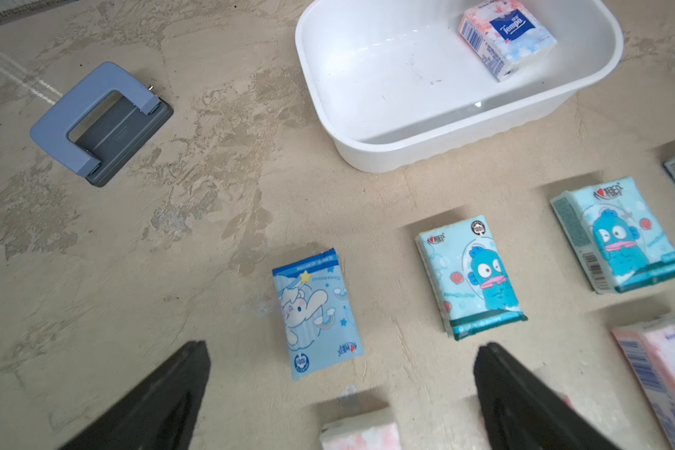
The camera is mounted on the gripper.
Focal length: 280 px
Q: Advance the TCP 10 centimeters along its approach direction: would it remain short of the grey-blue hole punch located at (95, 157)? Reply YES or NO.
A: YES.
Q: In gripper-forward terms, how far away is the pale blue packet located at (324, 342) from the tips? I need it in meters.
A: Roughly 0.07 meters.
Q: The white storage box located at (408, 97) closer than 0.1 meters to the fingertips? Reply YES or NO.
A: NO.
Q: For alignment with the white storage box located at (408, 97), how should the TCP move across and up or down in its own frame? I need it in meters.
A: Go 0.06 meters to the right and 0.04 meters up.
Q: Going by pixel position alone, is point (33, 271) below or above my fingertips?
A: Point (33, 271) appears above the fingertips in the photo.
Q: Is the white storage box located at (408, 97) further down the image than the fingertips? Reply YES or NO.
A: NO.
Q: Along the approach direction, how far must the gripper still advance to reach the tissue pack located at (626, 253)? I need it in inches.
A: 4 inches or so.
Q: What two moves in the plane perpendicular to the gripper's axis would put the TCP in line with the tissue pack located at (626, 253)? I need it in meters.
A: The sideways and vertical offset from the gripper's axis to the tissue pack located at (626, 253) is 0.20 meters to the right and 0.03 meters down.
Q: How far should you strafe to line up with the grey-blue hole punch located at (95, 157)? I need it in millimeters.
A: 238 millimeters to the left, more or less.
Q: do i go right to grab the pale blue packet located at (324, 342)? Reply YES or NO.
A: NO.
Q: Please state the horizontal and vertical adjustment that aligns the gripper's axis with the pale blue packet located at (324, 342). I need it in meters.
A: The sideways and vertical offset from the gripper's axis to the pale blue packet located at (324, 342) is 0.01 meters to the left and 0.08 meters down.
